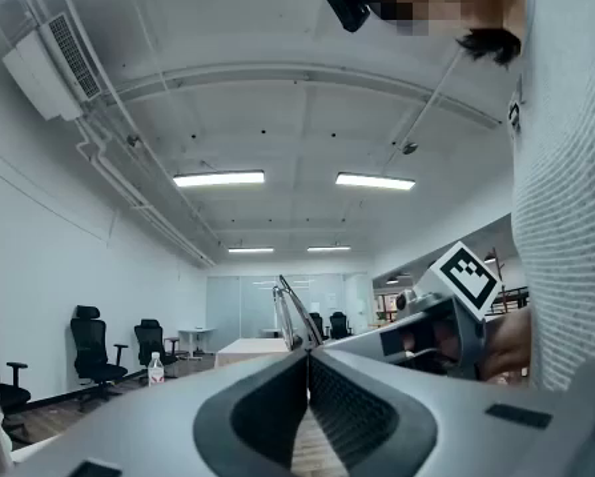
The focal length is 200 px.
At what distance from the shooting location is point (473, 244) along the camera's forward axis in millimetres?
3411

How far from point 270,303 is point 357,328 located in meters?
2.791

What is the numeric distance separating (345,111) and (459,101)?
5.542 ft

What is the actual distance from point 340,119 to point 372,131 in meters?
0.593

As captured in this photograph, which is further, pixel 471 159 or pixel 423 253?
pixel 423 253

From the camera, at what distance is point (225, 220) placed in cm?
573.1

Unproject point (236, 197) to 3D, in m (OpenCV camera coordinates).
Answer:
(-1.436, -0.960, 4.595)

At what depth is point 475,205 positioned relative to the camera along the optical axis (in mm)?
2997

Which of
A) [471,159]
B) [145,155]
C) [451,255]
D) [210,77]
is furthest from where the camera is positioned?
[471,159]

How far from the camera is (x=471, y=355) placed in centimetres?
13.1

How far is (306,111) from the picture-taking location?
2557 mm

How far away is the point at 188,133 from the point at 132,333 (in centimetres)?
347.1

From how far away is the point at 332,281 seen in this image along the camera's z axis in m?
6.229

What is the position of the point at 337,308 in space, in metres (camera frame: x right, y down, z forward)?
(1.244, 2.185, 5.976)

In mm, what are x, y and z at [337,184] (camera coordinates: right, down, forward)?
(872, -1193, 4305)

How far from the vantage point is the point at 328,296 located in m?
6.082

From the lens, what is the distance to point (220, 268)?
6.113 meters

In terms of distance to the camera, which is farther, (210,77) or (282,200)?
(282,200)

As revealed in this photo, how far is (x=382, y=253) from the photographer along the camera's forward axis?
19.614 ft

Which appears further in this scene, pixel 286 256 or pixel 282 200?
pixel 286 256

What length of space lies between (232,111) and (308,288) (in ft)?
16.655

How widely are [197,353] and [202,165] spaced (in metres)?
4.964

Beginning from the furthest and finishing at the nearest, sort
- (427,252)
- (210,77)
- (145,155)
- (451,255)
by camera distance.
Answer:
(427,252)
(145,155)
(210,77)
(451,255)
